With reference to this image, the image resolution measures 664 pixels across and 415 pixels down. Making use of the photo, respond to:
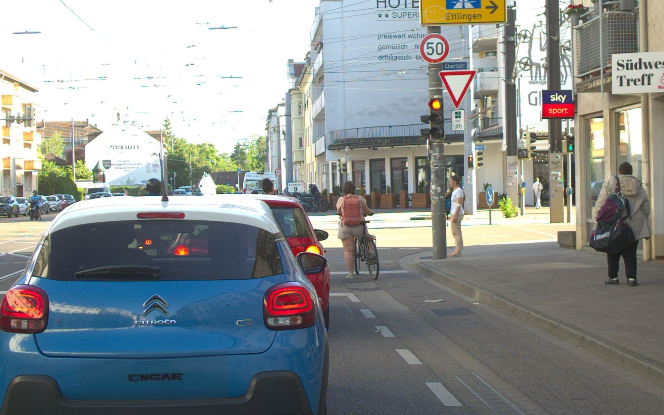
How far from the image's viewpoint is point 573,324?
39.1 ft

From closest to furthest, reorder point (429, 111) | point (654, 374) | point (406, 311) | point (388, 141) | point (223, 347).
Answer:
1. point (223, 347)
2. point (654, 374)
3. point (406, 311)
4. point (388, 141)
5. point (429, 111)

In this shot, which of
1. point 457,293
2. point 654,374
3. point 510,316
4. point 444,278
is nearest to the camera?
point 654,374

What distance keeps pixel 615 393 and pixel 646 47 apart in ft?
37.9

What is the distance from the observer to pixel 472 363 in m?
10.6

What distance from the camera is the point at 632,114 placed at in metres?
23.2

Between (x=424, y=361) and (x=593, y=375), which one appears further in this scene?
(x=424, y=361)

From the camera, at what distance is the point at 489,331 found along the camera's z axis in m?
12.6

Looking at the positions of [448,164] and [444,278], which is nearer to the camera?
[444,278]

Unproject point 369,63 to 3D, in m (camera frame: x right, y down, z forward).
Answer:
(2.48, -8.67, 73.90)

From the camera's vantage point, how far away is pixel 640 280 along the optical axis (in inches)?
594

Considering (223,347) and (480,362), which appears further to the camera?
(480,362)

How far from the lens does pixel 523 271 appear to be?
18.6 metres

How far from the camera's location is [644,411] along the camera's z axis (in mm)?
8021

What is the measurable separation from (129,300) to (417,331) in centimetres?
778

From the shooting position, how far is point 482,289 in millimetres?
16298

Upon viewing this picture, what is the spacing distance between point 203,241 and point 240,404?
81 cm

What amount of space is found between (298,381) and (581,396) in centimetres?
369

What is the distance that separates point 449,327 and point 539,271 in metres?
5.64

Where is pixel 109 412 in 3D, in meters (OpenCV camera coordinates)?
(-1.02, 0.96, 5.49)

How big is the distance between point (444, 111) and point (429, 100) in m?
1.13

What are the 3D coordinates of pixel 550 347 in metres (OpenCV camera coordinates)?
(2.09, 1.36, 11.19)

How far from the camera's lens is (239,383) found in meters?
5.56
